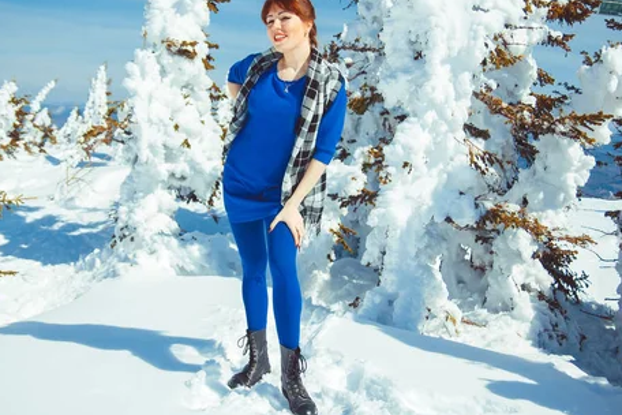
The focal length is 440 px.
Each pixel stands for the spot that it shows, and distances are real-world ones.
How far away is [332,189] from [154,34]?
6.81 metres

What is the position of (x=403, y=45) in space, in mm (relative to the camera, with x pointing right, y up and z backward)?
(1419, 2510, -6801)

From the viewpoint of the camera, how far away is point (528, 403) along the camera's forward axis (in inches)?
122

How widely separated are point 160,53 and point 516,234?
9.75 metres

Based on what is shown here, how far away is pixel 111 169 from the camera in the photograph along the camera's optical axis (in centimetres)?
2616

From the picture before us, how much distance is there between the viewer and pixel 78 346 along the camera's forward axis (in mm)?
3544

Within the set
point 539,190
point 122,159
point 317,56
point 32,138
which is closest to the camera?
point 317,56

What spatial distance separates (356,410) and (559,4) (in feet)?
28.9

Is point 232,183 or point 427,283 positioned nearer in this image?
point 232,183

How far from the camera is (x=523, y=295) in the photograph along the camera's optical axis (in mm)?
9112

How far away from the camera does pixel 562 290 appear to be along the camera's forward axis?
943cm

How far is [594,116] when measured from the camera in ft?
21.9

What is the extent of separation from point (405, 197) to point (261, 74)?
4472mm

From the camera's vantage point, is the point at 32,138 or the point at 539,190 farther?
the point at 32,138

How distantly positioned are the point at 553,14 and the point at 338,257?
27.6 ft

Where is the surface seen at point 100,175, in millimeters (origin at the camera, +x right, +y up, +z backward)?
(-12295, 1866, -24896)

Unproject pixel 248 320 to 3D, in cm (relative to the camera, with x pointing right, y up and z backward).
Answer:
(-44, -78, -309)

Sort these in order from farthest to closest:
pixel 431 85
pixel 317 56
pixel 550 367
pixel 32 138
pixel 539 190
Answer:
pixel 32 138
pixel 539 190
pixel 431 85
pixel 550 367
pixel 317 56

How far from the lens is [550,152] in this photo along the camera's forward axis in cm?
756

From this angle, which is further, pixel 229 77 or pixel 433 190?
pixel 433 190

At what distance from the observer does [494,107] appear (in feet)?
26.0

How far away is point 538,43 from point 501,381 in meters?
7.08

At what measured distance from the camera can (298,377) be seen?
2.87m
